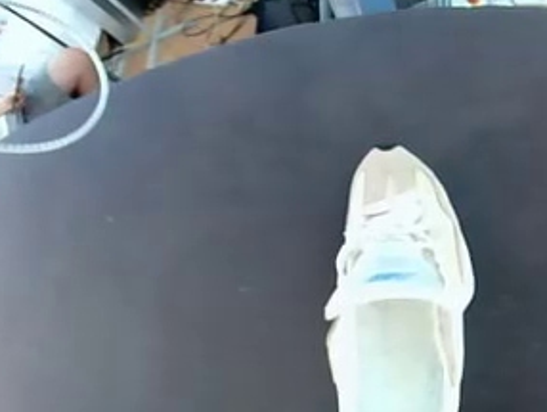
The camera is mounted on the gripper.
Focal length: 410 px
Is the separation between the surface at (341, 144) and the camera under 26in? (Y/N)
Y
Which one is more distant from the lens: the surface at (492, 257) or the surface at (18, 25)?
surface at (18, 25)
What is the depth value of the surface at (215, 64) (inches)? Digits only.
21.5
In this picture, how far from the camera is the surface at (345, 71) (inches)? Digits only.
18.1
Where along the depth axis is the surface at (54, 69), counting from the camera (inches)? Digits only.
46.5
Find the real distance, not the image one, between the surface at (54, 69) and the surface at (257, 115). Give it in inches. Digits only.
41.7
